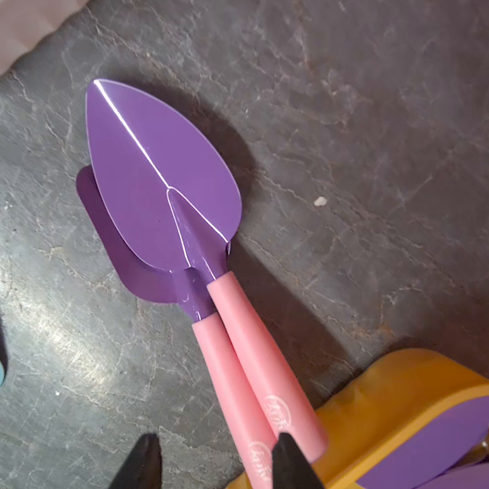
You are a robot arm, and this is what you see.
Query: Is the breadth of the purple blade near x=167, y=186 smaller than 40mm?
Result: no
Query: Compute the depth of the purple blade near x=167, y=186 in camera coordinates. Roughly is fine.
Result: 187mm
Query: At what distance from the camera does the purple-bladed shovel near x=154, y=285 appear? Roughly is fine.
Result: 198mm
